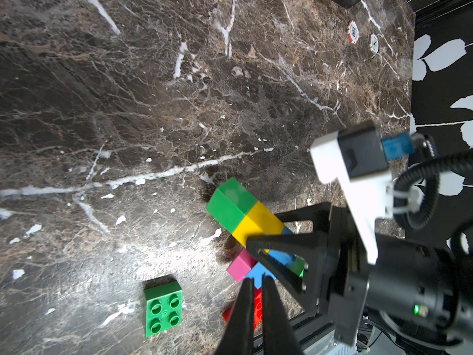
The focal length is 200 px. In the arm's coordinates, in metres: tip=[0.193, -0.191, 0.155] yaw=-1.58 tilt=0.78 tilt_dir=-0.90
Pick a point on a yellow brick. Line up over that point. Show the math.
Yellow brick: at (259, 223)
Where the gripper would land: (172, 223)
Error right in the image ~ 0.055 m
Error up in the image ~ 0.006 m
Image right, in the arm's axes = (cos(yaw), sin(yaw)) = (cos(-1.58), sin(-1.58)) = (-0.009, -1.000)
Image up, in the arm's axes = (-sin(yaw), cos(yaw)) = (1.000, -0.009)
Move = error right * image right + error up * image up = 0.055 * (-0.009, -1.000) + 0.006 * (1.000, -0.009) = (0.006, -0.055) m
Goal = tip + move = (0.193, -0.191) + (0.006, -0.055) = (0.199, -0.246) m
Distance to move = sqrt(0.006**2 + (-0.055)**2) = 0.055 m
Lined up before moving (within 0.02 m)? 0.055 >= 0.02, so no
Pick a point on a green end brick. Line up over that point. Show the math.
Green end brick: at (162, 296)
Where the gripper would land: (172, 223)
Error right in the image ~ -0.014 m
Error up in the image ~ -0.059 m
Image right, in the arm's axes = (cos(yaw), sin(yaw)) = (cos(-1.58), sin(-1.58)) = (-0.009, -1.000)
Image up, in the arm's axes = (-sin(yaw), cos(yaw)) = (1.000, -0.009)
Move = error right * image right + error up * image up = -0.014 * (-0.009, -1.000) + (-0.059) * (1.000, -0.009) = (-0.059, 0.015) m
Goal = tip + move = (0.193, -0.191) + (-0.059, 0.015) = (0.134, -0.176) m
Distance to move = sqrt((-0.059)**2 + 0.015**2) = 0.061 m
Lined up before moving (within 0.02 m)? 0.061 >= 0.02, so no
